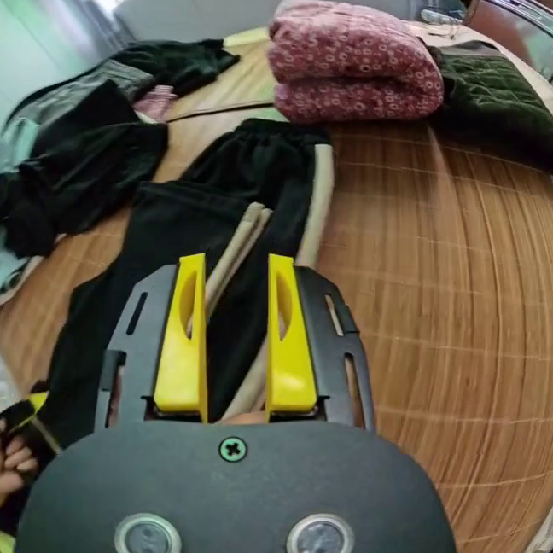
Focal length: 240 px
Which one is more in the foreground, the spot at pixel 231,117 or the spot at pixel 317,61?
the spot at pixel 317,61
Between the spot at pixel 346,200 and the spot at pixel 149,375, what's the distance (cm)?
26 cm
How much farther off is the spot at pixel 346,200 than the spot at pixel 301,384 (cm)?
19 cm
How far away does the spot at pixel 149,375 sit from the point where this was shot (cm)?
6 cm
Where along the depth axis is the spot at pixel 218,163, counting from the camera (cm)?
26 cm
What is the distance between the camera and the spot at pixel 183,212 (cm)?
26 cm
